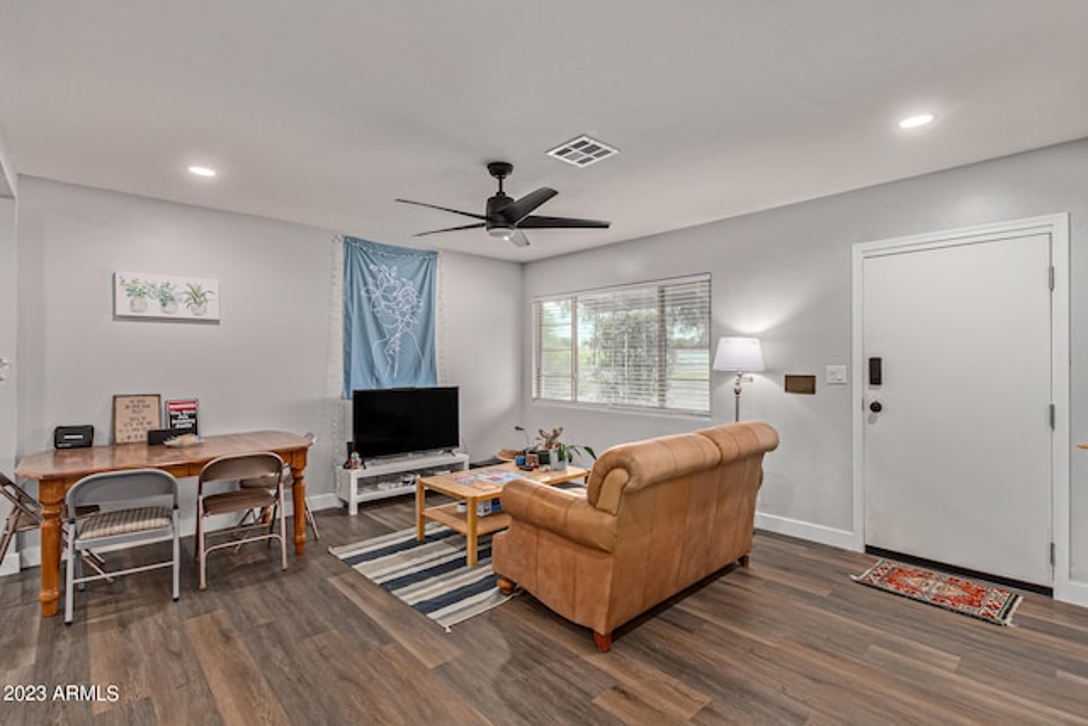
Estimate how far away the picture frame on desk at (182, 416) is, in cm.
409.4
